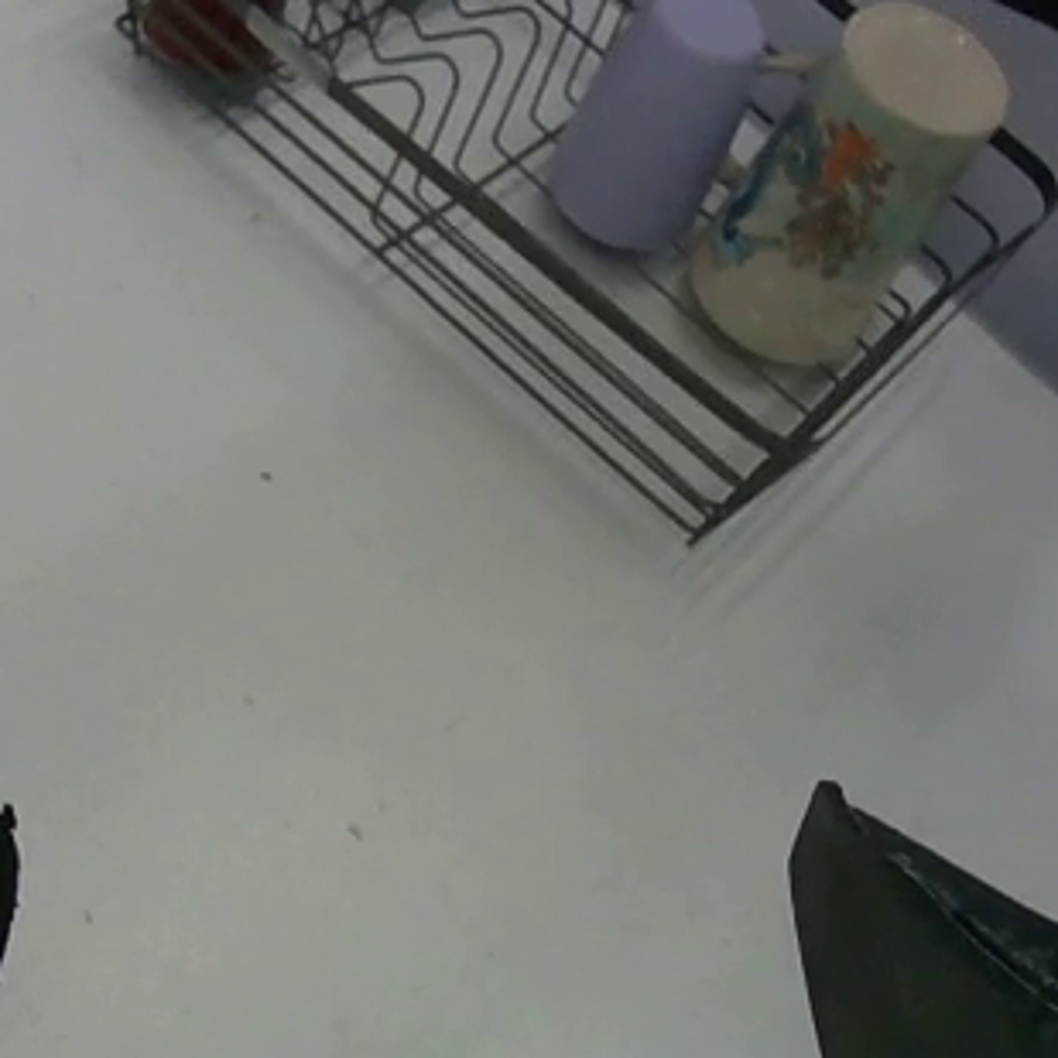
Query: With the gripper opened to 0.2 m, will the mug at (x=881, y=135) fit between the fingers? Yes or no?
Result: yes
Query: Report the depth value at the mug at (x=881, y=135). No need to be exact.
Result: It's roughly 53 cm from the lens.
